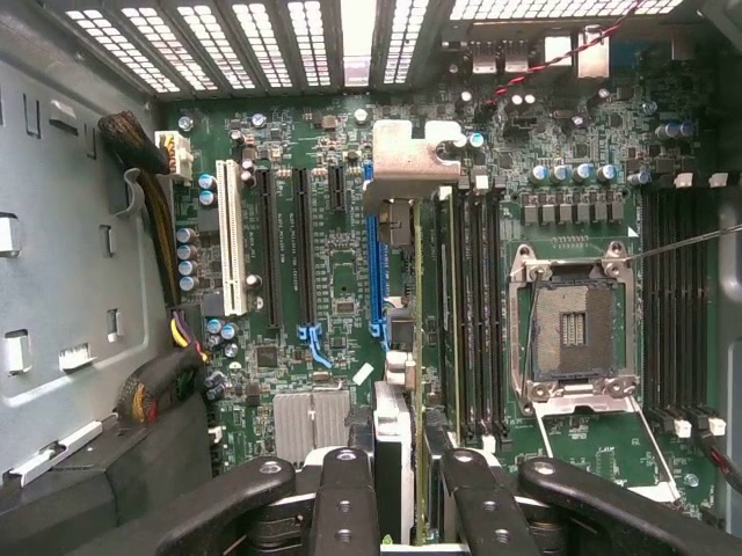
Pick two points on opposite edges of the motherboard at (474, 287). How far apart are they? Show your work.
True size ≈ 31.3 cm
Edge pixels: (184, 290), (710, 285)
Size in the image = √((710 - 184)² + (290 - 285)²) = 526 px
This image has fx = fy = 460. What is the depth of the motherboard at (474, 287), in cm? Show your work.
Depth = focal length × true size / size in the image = 460 × 31.3 / 526 = 27.4 cm
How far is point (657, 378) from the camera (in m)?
0.272
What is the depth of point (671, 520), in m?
0.082
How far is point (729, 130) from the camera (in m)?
0.263
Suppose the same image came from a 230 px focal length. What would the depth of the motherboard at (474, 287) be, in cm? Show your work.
Depth = focal length × true size / size in the image = 230 × 31.3 / 526 = 13.7 cm
